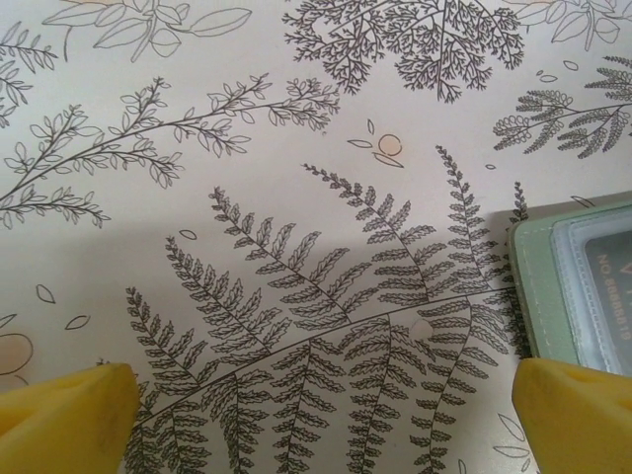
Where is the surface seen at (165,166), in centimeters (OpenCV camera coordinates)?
(-4.7, -2.2, 11.6)

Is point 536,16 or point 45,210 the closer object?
point 45,210

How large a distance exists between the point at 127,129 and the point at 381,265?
0.088 meters

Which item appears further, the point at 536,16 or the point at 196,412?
the point at 536,16

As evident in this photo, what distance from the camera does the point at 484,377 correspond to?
0.114m

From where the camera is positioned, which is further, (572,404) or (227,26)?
(227,26)

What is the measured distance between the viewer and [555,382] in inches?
3.08

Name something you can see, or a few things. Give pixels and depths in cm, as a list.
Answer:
- card holder (538, 286): 11.2 cm

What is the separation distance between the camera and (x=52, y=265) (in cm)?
10.9

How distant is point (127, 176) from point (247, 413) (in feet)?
0.255

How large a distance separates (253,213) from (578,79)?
0.395 ft

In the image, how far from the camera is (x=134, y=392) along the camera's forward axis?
9.4cm

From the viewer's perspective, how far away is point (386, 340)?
114mm

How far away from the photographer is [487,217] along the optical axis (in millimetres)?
122

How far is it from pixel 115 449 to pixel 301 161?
89 millimetres

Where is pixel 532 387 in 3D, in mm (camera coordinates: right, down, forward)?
(48, 34, 86)

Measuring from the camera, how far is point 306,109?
0.122m

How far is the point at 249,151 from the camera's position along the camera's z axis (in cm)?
11.9
